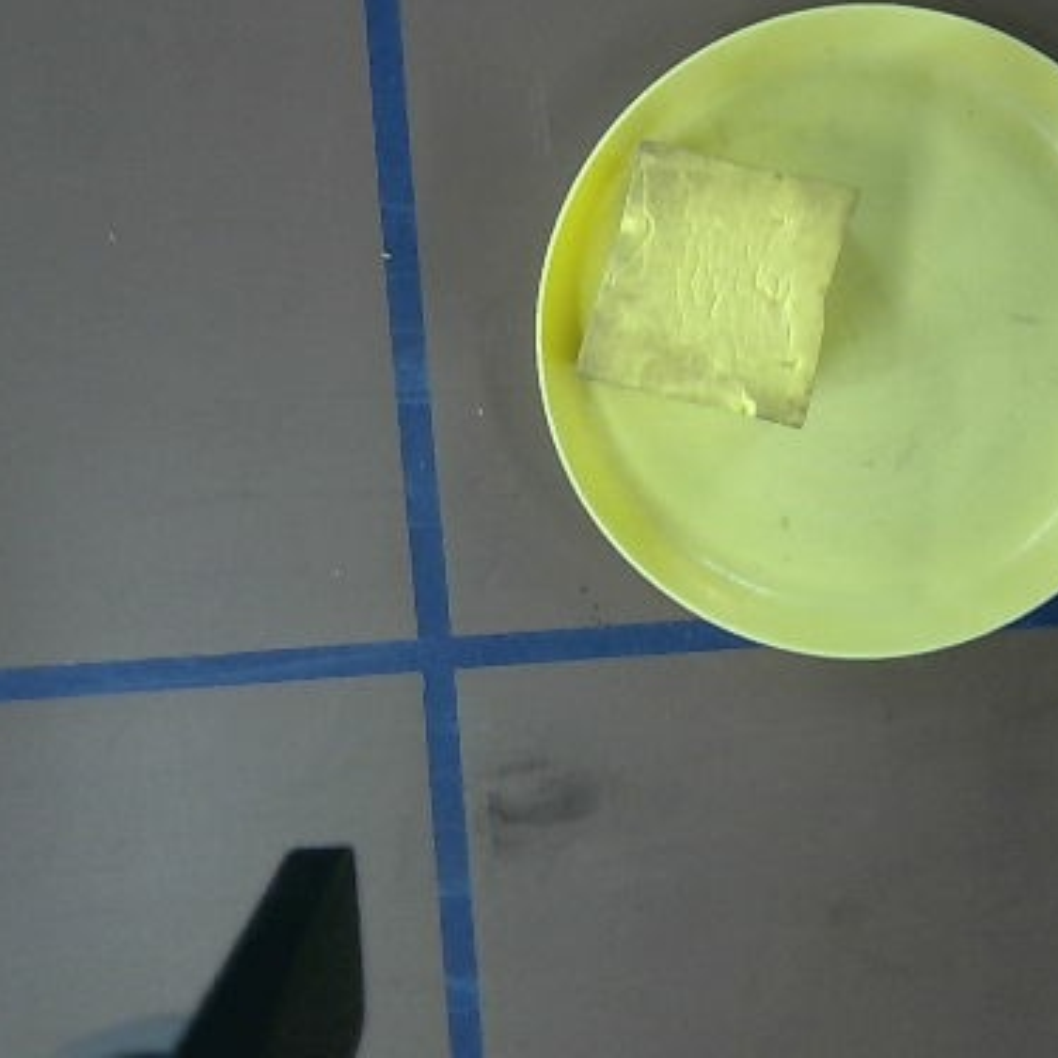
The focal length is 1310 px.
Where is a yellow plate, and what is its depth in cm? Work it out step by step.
Pixel: (977, 450)
Endpoints: (863, 7), (863, 655)
Span in the image = 655 - 7 = 648 px
Actual span ~ 18.4 cm
Distance from the camera = focal length * actual span / span in the image = 1310 * 18.4 / 648 = 37.2 cm
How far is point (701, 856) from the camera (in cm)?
39.6
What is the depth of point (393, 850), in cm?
39.4
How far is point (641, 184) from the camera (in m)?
0.348
